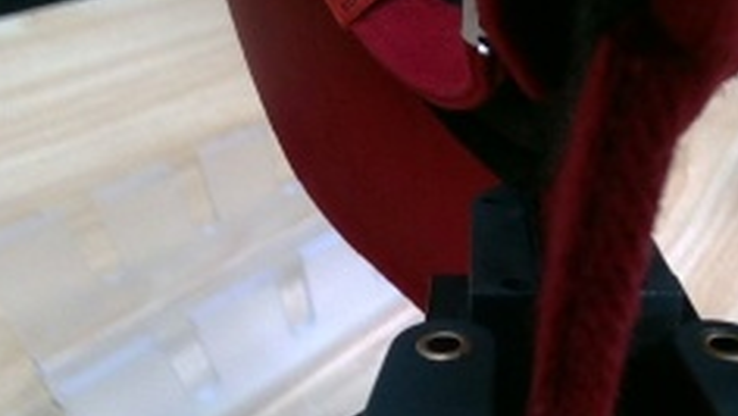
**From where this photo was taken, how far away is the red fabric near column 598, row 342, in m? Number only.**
0.058

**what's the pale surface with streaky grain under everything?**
a light wood or wood-look surface

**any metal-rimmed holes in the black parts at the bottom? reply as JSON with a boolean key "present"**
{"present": true}

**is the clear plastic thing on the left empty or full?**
It looks empty, with the wood grain showing through it.

